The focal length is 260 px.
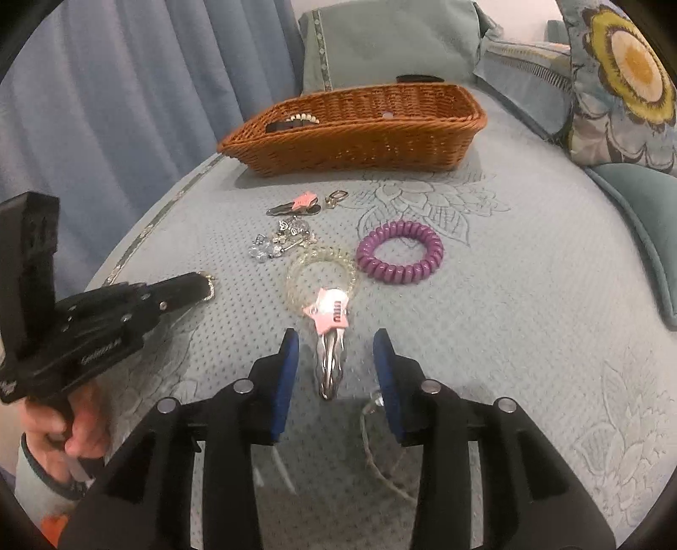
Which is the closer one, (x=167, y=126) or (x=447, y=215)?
(x=447, y=215)

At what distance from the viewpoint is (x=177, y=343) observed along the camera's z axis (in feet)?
0.52

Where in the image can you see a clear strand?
(381, 457)

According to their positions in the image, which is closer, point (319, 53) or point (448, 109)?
point (448, 109)

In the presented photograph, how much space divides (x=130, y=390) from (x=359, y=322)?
184mm

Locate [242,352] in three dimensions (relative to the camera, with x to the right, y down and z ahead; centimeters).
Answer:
(-5.8, 4.7, 14.5)

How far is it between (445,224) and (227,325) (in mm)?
170

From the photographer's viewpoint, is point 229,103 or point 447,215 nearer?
point 447,215

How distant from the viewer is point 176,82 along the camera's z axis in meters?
0.45

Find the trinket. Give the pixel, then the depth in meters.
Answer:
(212, 290), 0.177 meters

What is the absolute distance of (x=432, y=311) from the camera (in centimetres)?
13.7

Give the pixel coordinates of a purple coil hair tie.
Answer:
[400, 253]

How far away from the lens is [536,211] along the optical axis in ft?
0.58

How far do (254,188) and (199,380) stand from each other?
8.78 inches

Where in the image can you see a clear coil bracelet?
(322, 271)

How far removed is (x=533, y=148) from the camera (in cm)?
26.8

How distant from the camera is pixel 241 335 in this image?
15.3 centimetres

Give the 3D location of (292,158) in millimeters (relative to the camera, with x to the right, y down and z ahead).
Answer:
(-49, -125, 257)

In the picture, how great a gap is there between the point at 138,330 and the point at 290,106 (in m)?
0.39

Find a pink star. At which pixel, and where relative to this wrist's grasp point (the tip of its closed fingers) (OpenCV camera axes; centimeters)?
(330, 311), offset (-0.5, -1.9, -0.3)

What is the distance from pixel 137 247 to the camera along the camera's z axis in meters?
0.28

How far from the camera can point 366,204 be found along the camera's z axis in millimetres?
213
